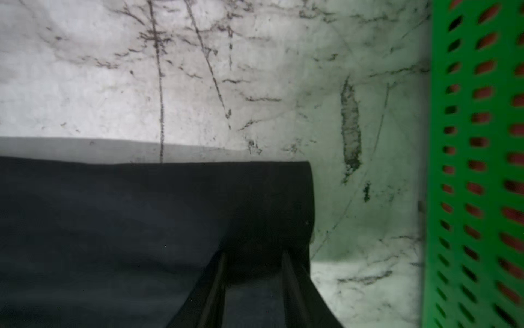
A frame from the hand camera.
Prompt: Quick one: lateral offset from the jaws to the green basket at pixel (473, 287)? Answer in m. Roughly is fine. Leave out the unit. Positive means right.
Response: +0.08

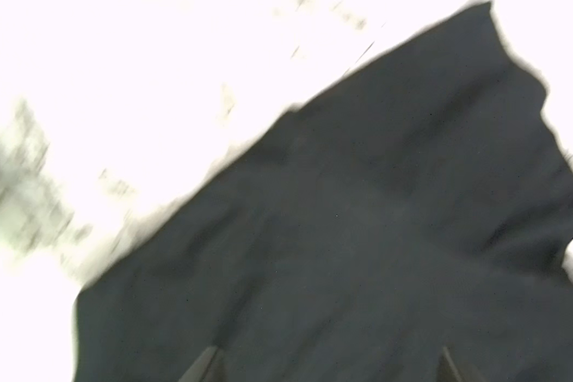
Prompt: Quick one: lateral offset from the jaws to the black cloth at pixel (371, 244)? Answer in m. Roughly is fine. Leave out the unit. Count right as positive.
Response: +0.03

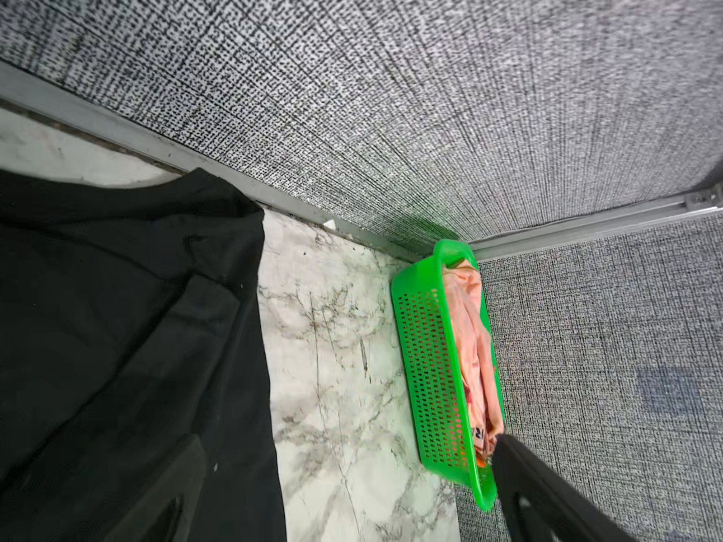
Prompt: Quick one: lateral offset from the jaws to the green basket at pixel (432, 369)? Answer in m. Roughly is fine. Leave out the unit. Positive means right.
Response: +0.13

